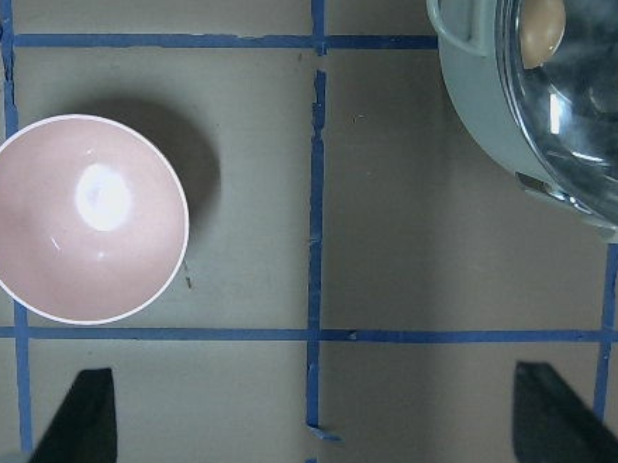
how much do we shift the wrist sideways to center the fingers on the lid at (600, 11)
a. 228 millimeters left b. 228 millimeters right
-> b. 228 millimeters right
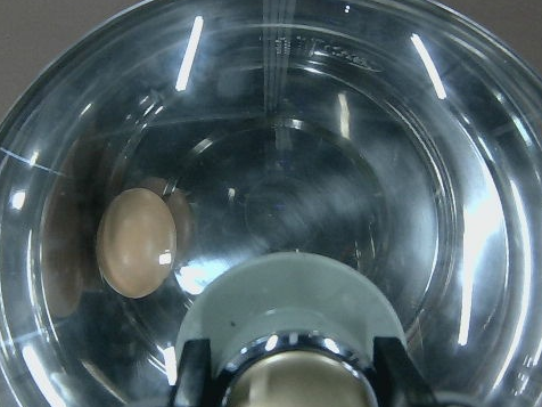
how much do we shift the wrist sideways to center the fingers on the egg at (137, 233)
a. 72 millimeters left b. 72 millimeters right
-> a. 72 millimeters left
